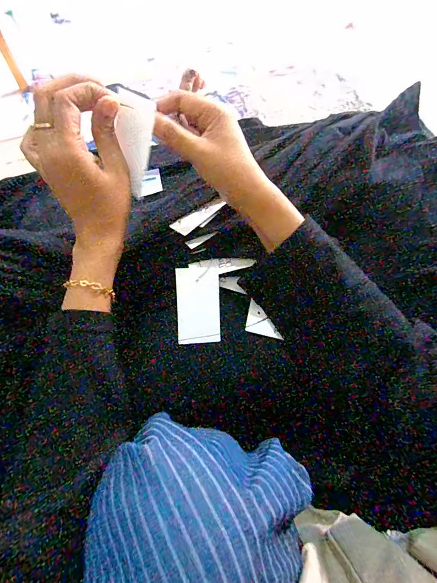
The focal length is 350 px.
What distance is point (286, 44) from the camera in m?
1.201

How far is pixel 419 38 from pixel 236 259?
137.6cm

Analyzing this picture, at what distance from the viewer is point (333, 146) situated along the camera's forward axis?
1.333ft

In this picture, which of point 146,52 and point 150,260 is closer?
point 150,260

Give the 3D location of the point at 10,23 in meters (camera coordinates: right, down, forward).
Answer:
(-0.602, -0.774, 1.015)

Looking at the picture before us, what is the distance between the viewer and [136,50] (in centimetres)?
125.1

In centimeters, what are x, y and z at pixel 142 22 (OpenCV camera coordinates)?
(-30.5, -107.4, 140.3)

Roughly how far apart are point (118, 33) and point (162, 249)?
1383 mm

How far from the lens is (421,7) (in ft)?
3.938

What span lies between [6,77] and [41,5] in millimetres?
507

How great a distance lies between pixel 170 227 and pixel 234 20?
4.487 feet

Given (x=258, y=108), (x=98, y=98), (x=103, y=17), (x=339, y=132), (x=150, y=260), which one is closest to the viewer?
(x=98, y=98)

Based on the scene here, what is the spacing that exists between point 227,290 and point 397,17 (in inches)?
55.58

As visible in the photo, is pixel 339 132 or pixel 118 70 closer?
pixel 339 132

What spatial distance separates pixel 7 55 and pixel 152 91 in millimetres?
442

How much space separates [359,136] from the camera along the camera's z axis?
15.96 inches

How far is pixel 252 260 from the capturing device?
0.384 m

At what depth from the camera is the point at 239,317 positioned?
38.2 cm

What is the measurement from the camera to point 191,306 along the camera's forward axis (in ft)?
1.223

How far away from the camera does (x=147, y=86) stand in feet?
3.765

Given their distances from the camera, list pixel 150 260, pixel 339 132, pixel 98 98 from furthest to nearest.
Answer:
1. pixel 339 132
2. pixel 150 260
3. pixel 98 98

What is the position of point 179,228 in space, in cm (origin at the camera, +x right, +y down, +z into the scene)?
(-4.1, -6.7, 37.2)

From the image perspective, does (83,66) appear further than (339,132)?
Yes
